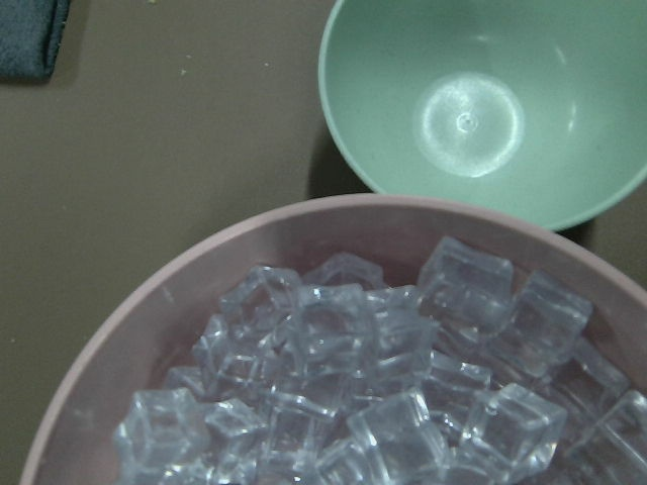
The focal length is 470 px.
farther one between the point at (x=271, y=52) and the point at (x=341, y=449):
the point at (x=271, y=52)
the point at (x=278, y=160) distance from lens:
242 mm
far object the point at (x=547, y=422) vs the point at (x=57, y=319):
the point at (x=57, y=319)
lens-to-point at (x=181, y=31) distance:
262 mm
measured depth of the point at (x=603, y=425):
142 mm
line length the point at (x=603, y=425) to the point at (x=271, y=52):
225 mm
